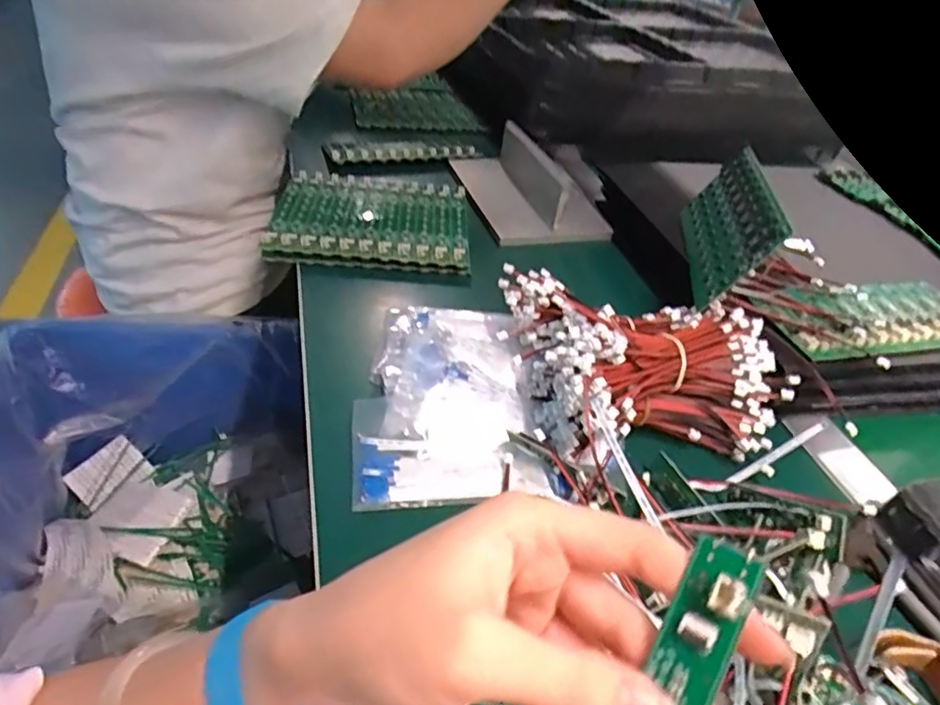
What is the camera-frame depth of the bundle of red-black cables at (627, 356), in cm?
42.2
